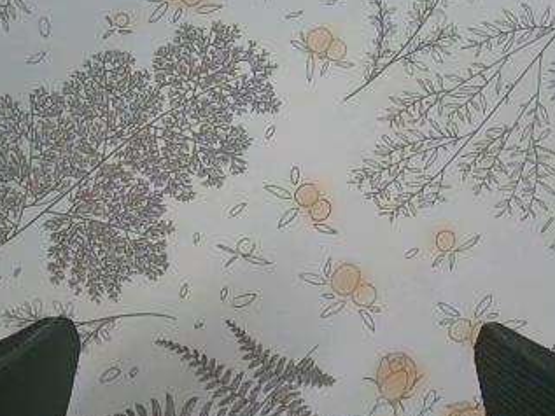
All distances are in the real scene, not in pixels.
Prompt: Say how far the spot at pixel (191,320) is from the spot at pixel (123,9). Reply in plain English.
Response: Roughly 12.3 cm in a straight line.

Prompt: quick q: the spot at pixel (65,378) farther from cam than the spot at pixel (191,320)? Yes or no?
Response: no

Prompt: Could you work out the distance between the spot at pixel (347,121) and the spot at pixel (65,378)? Reply in plain English.
Response: ~16.4 cm

Prompt: Is the spot at pixel (216,77) less than 20 cm from the camera? Yes or no?
Response: no

Prompt: What's the depth to the spot at pixel (347,121)? Reply in plain English.
Response: It's about 27.3 cm away.

Prompt: Tell me how far into the scene the spot at pixel (123,9) sits, measured from the camera. Reply in plain English.
Response: The camera is 27.0 cm from the spot at pixel (123,9).

Prompt: What's the range from the camera to the spot at pixel (536,203)? Reply in plain English.
Response: About 27.7 cm.

